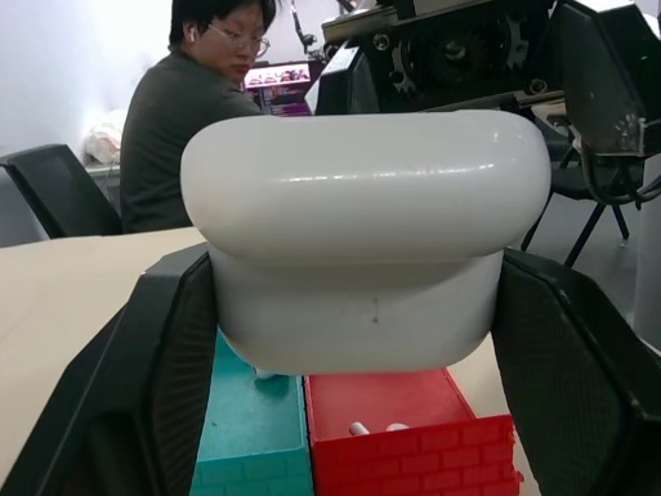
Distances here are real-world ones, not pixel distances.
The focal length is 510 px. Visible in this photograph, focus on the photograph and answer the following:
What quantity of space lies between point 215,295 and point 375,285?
30 millimetres

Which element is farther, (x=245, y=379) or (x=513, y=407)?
(x=245, y=379)

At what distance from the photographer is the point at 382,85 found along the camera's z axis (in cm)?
16.1

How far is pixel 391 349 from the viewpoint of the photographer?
9.0 cm

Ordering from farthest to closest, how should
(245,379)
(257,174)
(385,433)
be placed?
(245,379) → (385,433) → (257,174)

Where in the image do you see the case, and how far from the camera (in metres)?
[361, 238], 0.074 metres

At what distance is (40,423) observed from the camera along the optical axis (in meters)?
0.061

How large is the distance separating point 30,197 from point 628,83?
105.8cm

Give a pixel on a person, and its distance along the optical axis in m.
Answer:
(192, 97), 0.926 m

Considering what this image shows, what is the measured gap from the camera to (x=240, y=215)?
0.073m

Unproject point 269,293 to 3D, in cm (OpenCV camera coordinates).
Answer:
(-1.1, 0.8, 8.7)

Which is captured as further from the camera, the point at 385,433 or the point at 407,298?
the point at 385,433

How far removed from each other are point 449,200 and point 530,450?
0.139ft

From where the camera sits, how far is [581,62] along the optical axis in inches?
4.71

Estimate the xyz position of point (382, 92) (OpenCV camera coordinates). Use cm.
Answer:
(1.6, -5.0, 16.1)

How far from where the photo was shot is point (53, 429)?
60 mm

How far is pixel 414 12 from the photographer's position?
0.486ft

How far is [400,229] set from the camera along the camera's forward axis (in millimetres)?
74

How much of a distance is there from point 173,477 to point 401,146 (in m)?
0.056
